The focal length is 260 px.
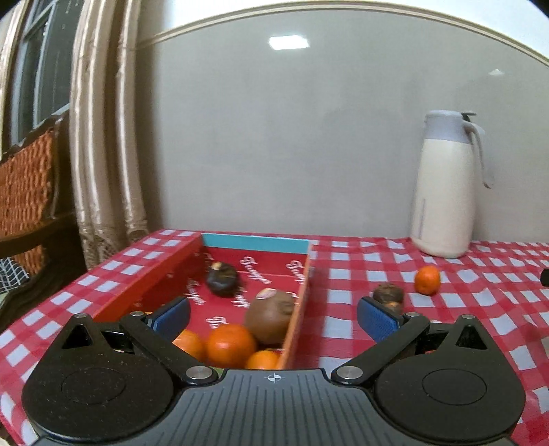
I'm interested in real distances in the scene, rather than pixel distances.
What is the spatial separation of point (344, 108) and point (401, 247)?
30.7cm

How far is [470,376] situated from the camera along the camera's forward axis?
47mm

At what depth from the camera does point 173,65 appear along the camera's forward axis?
0.522 m

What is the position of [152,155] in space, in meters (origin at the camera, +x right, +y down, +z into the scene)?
(-0.331, -0.220, 0.616)

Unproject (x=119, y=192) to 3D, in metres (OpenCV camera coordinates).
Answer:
(-0.398, -0.114, 0.571)

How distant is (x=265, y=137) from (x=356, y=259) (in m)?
0.327

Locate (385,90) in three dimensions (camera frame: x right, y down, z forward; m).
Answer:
(0.237, -0.310, 0.445)

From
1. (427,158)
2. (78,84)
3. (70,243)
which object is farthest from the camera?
(70,243)

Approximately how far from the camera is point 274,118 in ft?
1.710

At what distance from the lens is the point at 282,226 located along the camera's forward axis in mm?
596

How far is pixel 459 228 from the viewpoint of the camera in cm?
37.3

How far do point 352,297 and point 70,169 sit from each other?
786mm

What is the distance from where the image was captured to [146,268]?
40.0 centimetres

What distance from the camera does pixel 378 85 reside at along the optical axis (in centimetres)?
44.5

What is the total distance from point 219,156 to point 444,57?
593mm

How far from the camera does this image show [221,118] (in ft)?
1.793

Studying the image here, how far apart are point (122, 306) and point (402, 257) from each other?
0.418 metres

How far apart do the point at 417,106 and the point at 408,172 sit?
0.493 feet

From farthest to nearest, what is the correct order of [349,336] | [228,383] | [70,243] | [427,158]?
[70,243] → [427,158] → [349,336] → [228,383]

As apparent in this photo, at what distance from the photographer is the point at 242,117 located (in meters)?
0.536

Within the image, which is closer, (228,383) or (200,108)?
(228,383)

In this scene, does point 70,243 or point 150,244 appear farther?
point 70,243

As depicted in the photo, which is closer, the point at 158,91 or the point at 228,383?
the point at 228,383
